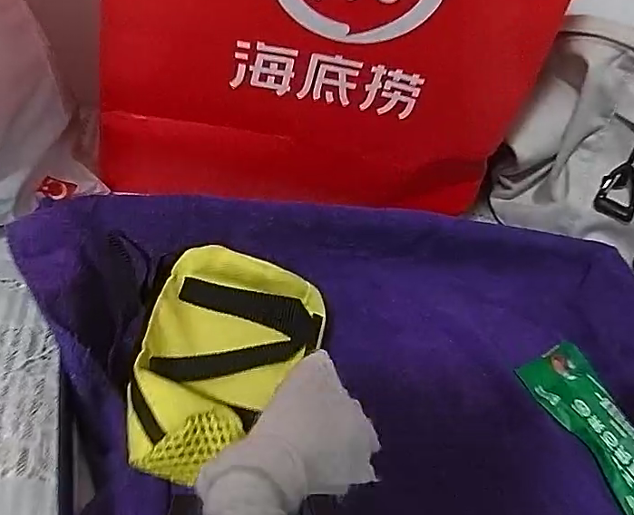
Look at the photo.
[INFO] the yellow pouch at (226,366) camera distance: 213 mm.
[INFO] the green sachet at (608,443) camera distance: 267 mm.
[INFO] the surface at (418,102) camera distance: 287 mm.
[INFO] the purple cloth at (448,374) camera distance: 272 mm.
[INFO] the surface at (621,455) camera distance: 261 mm.
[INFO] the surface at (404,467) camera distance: 228 mm.
